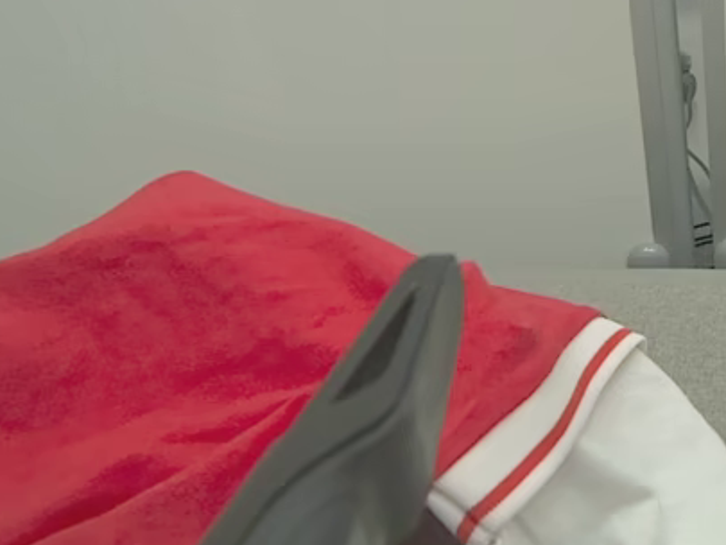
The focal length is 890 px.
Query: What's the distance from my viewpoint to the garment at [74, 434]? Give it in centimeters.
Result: 28.7cm
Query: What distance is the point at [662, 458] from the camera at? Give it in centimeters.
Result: 25.8cm
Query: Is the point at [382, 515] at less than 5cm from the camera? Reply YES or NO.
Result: NO
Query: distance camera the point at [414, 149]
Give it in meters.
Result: 0.762m
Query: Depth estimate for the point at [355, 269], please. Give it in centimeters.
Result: 27.0cm
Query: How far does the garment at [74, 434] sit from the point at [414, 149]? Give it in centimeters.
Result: 51.1cm
